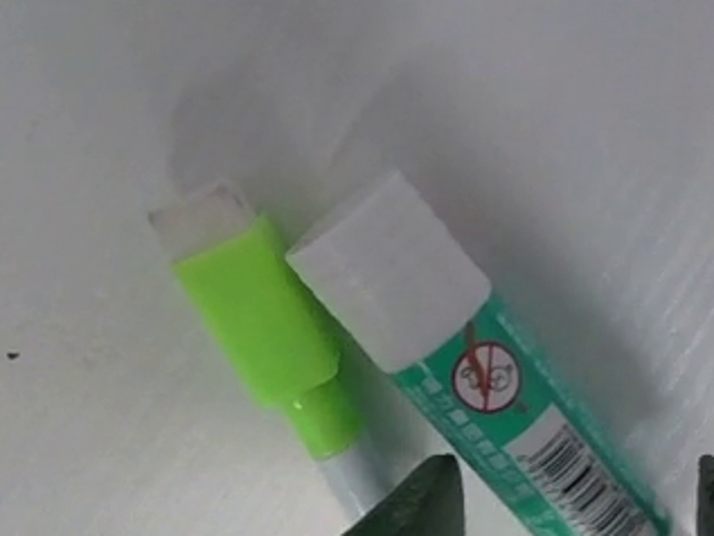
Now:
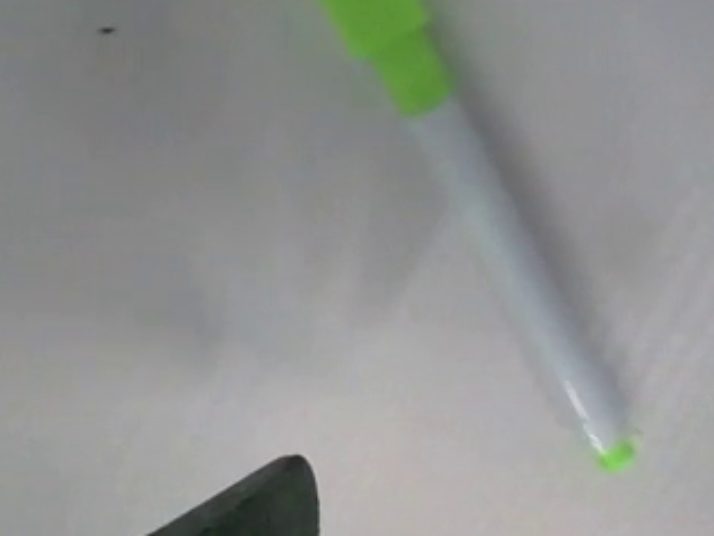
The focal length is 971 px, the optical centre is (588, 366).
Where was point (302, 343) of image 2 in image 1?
out of view
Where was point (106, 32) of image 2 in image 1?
[10, 363]
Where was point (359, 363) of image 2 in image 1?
out of view
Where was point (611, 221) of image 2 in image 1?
out of view
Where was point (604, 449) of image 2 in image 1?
out of view
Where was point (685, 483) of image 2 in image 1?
out of view
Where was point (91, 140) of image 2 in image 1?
out of view
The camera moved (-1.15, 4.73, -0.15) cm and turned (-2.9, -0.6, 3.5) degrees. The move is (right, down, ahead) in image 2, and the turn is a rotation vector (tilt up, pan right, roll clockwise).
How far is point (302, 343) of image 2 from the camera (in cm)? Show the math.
Same point in image 1: out of view, so can't triangulate
Depth by eye ≈ 16.6 cm
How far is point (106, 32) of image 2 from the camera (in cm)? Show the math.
Same point in image 1: (10, 363)
Lens distortion: small
Corrected for the turn = (10, 363) rotated by (2.9, 0.6, -3.5) degrees = (23, 349)
Shift in y = 349 − 32 = 317 px
Pixels from centre = 349 − 366 = -17 px
Depth = (focal length × move down − pixels from centre × move ahead) / shift = (971 × 4.73 − (-17) × (-0.15)) / 317 = (4592.83 − 2.55) / 317 = 4590.28 / 317 = 14.5 cm
